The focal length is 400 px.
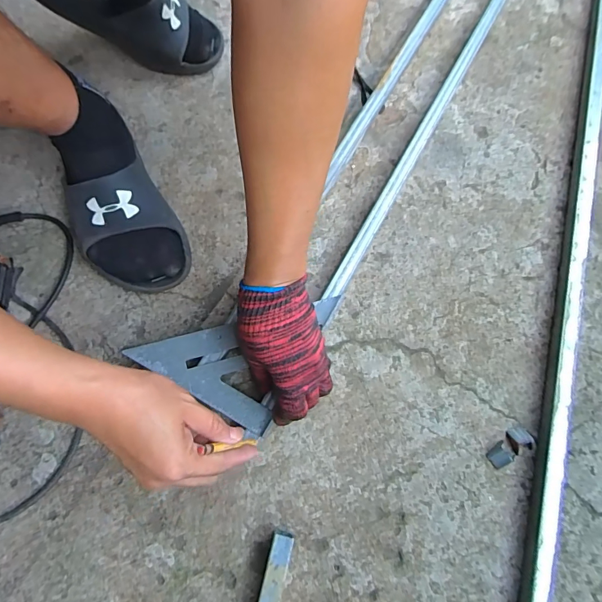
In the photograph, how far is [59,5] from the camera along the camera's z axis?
542 millimetres

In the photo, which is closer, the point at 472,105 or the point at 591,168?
the point at 591,168

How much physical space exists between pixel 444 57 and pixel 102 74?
0.521 meters

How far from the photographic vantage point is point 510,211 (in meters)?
0.541

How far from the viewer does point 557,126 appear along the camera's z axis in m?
0.591

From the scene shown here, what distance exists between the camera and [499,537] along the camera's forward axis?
0.411 metres

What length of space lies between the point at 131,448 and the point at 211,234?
0.292 meters

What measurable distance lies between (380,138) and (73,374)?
1.607 feet

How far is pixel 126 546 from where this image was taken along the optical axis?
1.321ft

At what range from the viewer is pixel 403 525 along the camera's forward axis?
1.358 feet

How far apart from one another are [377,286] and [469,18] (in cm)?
49.3

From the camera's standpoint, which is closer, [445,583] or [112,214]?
[445,583]

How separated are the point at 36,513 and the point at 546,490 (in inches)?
20.61

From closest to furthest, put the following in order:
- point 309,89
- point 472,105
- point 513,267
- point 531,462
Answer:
point 309,89 → point 531,462 → point 513,267 → point 472,105

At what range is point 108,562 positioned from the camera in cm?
39.8

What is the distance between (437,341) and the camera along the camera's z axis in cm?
48.1

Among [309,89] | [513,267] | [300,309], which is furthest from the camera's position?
[513,267]

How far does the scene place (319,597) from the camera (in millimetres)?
392

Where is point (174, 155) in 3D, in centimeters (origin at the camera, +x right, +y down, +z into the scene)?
(-17.5, -20.3, 55.7)

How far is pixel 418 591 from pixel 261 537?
16.3 centimetres

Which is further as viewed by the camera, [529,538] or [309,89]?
[529,538]

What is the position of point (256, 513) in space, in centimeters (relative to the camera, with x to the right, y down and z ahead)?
(-4.6, 22.0, 41.6)

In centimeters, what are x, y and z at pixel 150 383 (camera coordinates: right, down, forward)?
(-11.9, 6.6, 31.7)
